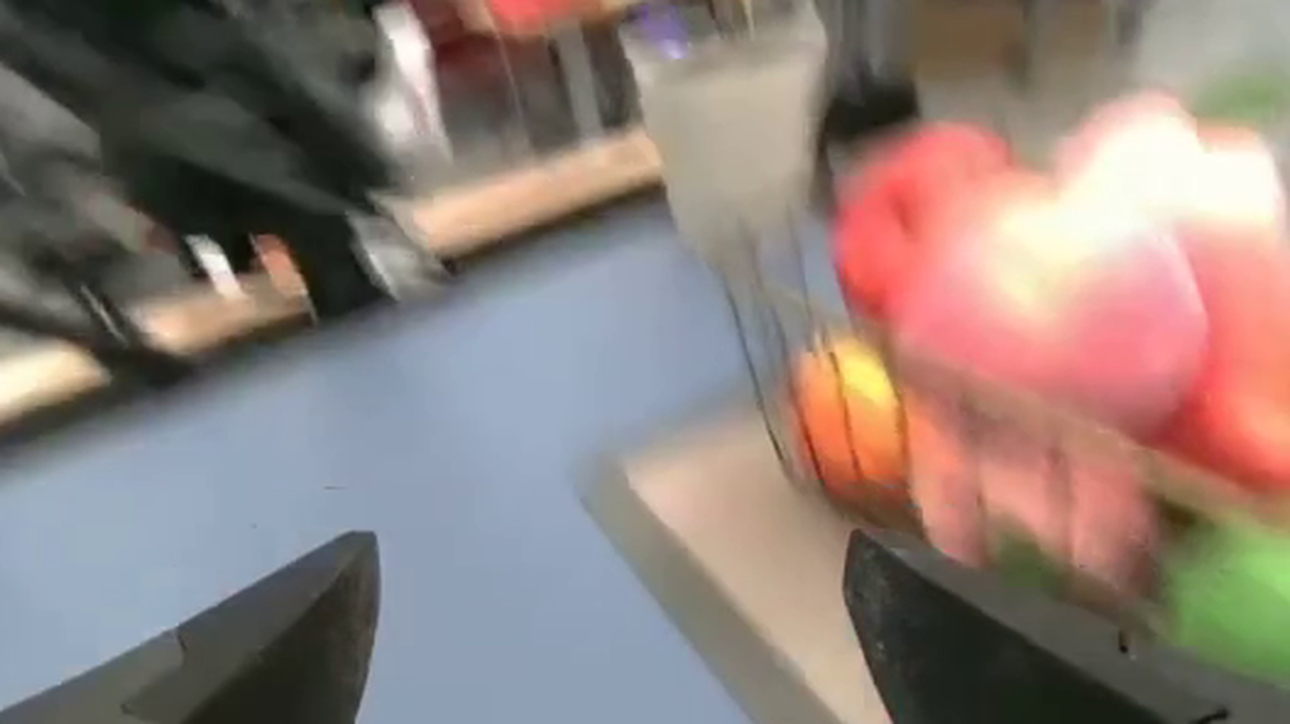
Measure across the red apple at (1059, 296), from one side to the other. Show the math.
Actual span ≈ 5.1 cm
Edge pixels: (1030, 390), (1088, 208)
Apparent span = √((1088 − 1030)² + (390 − 208)²) = 191 px
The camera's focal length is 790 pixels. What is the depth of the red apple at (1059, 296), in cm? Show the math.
Depth = focal length × actual span ÷ apparent span = 790 × 5.1 ÷ 191 = 21.1 cm
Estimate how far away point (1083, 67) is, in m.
2.98
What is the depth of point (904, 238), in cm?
28.0
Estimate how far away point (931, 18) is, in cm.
306.3
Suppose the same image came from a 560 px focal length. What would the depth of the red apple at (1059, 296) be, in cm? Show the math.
Depth = focal length × actual span ÷ apparent span = 560 × 5.1 ÷ 191 = 15.0 cm
